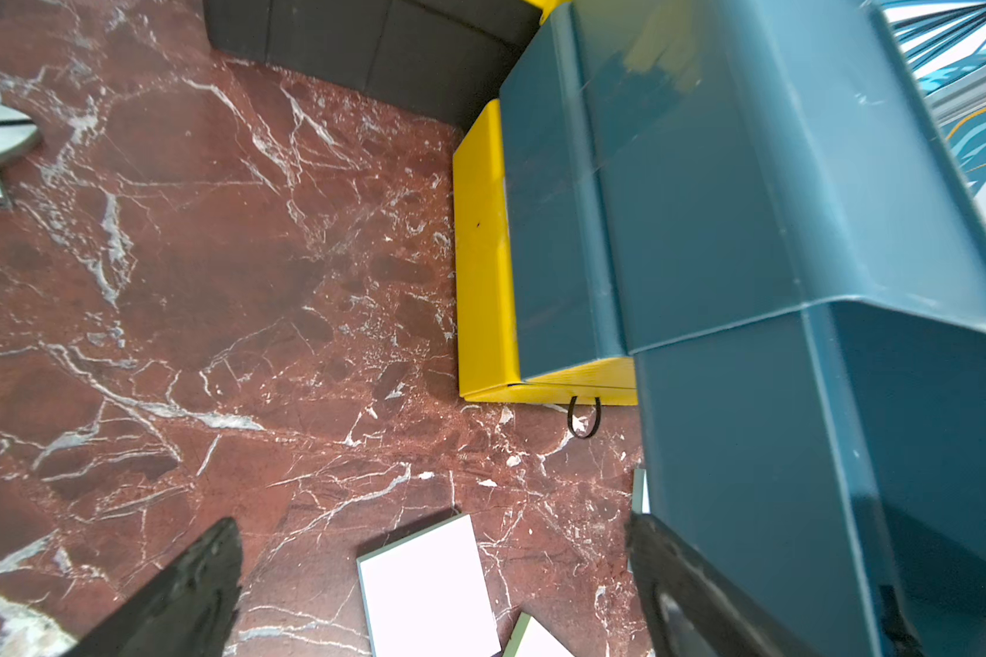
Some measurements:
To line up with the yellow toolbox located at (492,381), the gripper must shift right.
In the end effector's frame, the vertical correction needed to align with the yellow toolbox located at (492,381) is 2.5 inches down.
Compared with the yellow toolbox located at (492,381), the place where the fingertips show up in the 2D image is lower.
